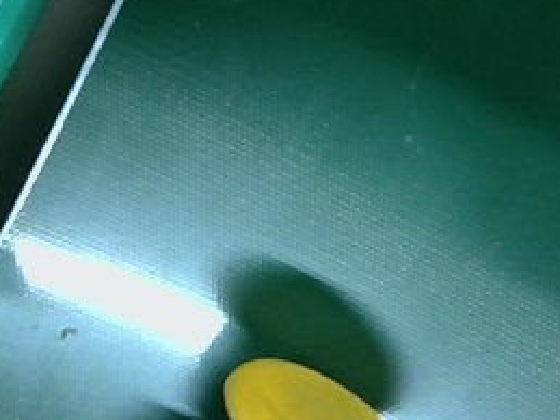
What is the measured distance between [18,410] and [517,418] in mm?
94

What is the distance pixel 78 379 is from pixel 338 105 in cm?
7.2

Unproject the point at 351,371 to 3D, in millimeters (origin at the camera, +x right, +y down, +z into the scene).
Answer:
(13, 30, 189)

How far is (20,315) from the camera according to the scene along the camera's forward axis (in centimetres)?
18.8

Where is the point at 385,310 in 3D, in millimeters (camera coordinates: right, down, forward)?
(19, 18, 186)

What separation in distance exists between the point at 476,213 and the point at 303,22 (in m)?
0.046

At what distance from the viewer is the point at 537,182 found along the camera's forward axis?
0.179 m

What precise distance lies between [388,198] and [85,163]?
5.5 centimetres

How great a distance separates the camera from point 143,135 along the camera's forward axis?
178 mm

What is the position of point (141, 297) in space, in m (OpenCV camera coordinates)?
(-0.026, 0.016, 0.186)

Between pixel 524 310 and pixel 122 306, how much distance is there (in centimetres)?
7.4

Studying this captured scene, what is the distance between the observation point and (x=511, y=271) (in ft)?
0.601

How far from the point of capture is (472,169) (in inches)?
7.02

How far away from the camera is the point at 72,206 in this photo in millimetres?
182

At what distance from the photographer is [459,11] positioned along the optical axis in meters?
0.171

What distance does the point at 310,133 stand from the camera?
17.7 cm

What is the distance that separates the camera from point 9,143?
250mm
